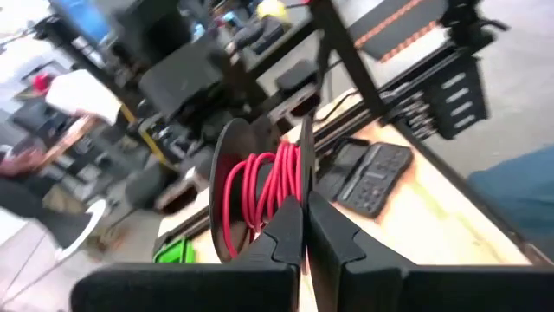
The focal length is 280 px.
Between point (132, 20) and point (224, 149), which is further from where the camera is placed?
point (132, 20)

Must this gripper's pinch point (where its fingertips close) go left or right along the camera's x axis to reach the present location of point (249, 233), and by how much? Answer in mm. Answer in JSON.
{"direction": "left", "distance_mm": 24}

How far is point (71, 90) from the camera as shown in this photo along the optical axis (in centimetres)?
234.5

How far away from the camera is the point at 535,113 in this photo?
4.128ft

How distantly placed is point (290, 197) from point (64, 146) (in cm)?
319.1

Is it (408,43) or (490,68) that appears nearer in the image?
(490,68)

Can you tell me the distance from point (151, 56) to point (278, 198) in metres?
0.171

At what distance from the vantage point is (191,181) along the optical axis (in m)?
0.237

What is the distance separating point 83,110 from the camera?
241.5 cm

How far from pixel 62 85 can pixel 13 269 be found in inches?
103.28

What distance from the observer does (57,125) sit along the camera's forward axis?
9.867 ft

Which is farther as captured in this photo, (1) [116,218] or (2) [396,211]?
(1) [116,218]

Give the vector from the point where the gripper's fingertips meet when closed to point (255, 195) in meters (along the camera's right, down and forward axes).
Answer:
(-0.021, -0.003, 0.017)

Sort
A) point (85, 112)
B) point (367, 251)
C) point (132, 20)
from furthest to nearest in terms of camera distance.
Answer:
point (85, 112)
point (132, 20)
point (367, 251)

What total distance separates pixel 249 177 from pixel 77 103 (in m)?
2.840

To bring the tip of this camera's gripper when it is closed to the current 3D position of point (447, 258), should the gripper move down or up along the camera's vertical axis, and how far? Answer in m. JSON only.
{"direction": "down", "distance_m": 0.125}

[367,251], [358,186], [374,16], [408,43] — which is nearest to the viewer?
[367,251]

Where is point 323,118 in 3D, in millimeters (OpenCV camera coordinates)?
(125, -115, 800)

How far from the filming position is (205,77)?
202 mm

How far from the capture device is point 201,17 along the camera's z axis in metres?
1.316

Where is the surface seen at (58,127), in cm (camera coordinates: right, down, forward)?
(-238.1, -33.2, 298.9)

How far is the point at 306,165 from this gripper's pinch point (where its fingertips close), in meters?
0.016

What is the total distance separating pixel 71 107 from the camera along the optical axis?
2365 millimetres

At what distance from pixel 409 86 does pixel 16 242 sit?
16.322 ft

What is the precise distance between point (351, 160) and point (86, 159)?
357.8 centimetres

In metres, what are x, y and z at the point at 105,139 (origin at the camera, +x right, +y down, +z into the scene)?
(-1.658, -0.178, 2.649)

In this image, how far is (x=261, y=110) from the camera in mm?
236
